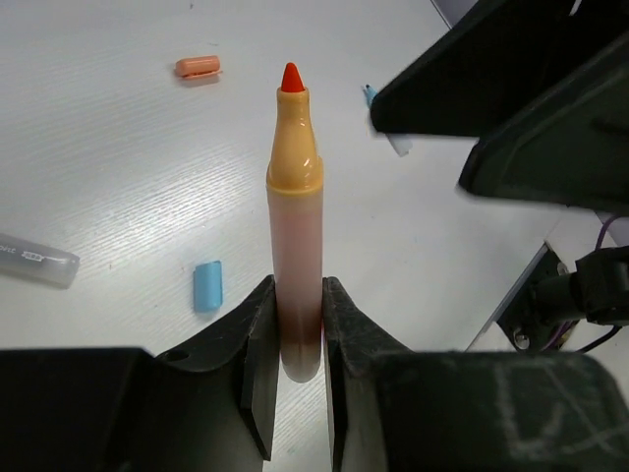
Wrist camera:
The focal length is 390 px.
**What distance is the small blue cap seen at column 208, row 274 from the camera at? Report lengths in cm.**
32.4 centimetres.

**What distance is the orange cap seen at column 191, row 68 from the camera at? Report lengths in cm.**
37.7 centimetres.

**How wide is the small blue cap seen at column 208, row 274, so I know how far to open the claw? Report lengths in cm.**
2.3 centimetres.

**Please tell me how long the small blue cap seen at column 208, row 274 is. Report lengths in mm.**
41 millimetres.

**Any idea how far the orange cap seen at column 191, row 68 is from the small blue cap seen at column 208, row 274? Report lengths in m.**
0.209 metres.

